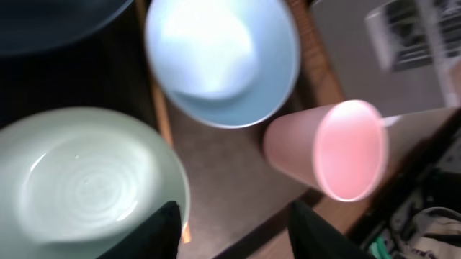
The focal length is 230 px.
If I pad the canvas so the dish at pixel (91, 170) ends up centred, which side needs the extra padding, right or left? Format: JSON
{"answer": "left"}
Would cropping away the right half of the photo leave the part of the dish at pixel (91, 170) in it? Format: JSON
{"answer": "yes"}
